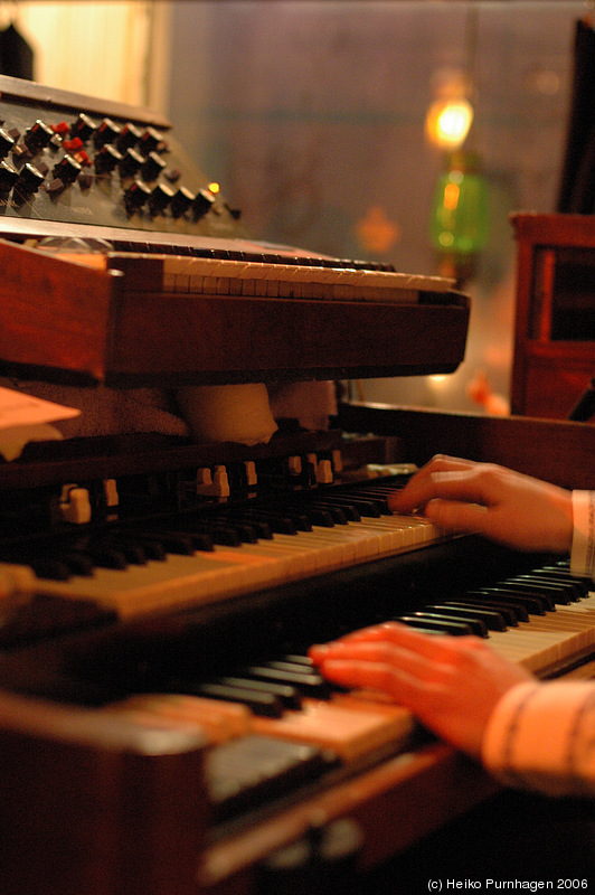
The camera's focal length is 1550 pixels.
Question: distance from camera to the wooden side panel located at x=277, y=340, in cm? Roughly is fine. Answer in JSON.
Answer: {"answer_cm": 167}

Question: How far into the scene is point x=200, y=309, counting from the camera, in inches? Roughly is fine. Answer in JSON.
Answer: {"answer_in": 61}

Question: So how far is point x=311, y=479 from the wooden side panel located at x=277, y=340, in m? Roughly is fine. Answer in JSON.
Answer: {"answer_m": 0.29}

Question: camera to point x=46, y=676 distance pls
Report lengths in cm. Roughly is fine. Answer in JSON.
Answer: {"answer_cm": 122}

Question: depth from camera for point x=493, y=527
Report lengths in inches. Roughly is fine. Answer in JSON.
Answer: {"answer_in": 70}

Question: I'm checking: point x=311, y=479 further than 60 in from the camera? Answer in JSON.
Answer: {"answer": true}

